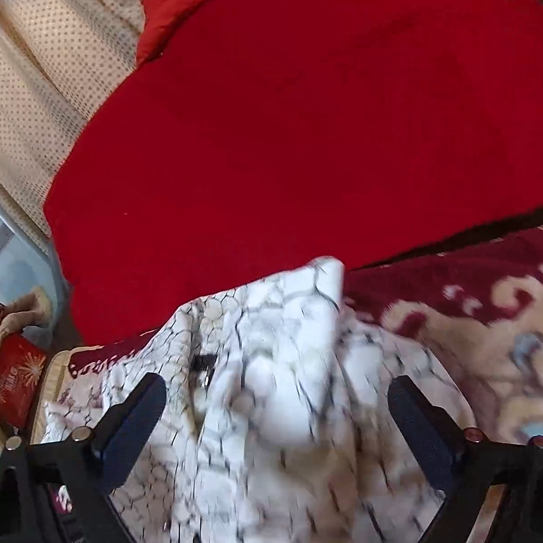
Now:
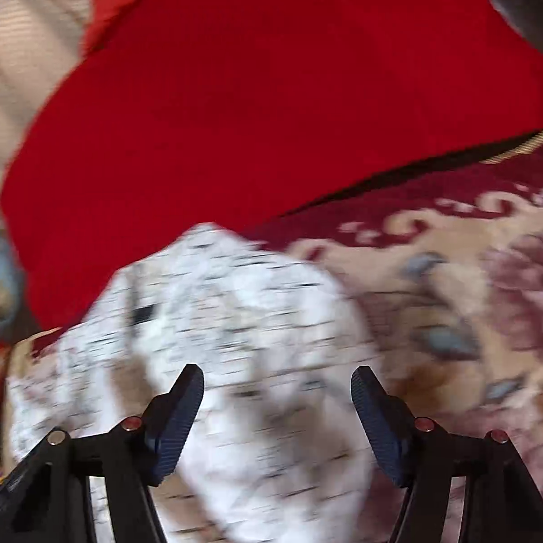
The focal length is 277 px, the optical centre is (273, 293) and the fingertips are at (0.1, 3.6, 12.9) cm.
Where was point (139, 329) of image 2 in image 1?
[196, 378]
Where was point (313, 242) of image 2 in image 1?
[413, 307]
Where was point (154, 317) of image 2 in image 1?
[211, 367]
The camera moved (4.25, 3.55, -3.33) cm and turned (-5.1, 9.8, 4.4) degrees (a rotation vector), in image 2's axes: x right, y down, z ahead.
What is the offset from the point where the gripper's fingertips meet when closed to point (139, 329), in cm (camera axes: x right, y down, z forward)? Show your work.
Same point in image 1: (196, 378)
Lens distortion: too large to triangulate
Depth by eye: about 32.5 cm
Right of the camera: about -17.4 cm
Down from the camera: about 4.6 cm
Offset = (right, down, depth) - fingertips = (-17.4, 4.6, 32.5) - (0.1, 3.6, 12.9) = (-17.5, 1.0, 19.6) cm
Between the fingers? no
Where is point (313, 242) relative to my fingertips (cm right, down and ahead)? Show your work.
Same point in image 1: (413, 307)
Lens distortion: too large to triangulate
Depth by eye: about 27.9 cm
Right of the camera = (x - centre x) * depth / focal length = (313 - 273) * 27.9 / 277 = 4.0 cm
Down from the camera = (y - centre y) * depth / focal length = (242 - 293) * 27.9 / 277 = -5.1 cm
Offset = (right, down, depth) - fingertips = (4.0, -5.1, 27.9) - (0.1, 3.6, 12.9) = (3.9, -8.7, 15.0) cm
Between the fingers? no
